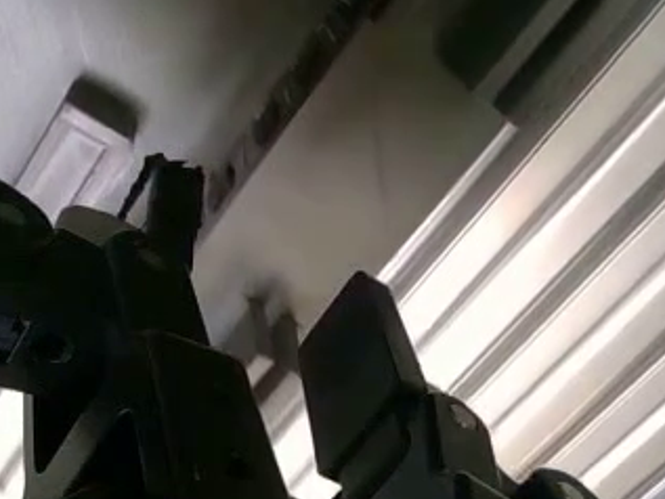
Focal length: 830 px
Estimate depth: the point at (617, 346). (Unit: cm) 25.1 cm from the camera.
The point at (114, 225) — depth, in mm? The depth is 124 mm.
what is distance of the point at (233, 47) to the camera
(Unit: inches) Its depth is about 7.2 in.
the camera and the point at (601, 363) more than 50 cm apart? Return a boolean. false
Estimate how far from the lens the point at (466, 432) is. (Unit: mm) Its depth is about 120 mm.
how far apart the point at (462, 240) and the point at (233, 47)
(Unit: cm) About 8.2 cm, straight-line.
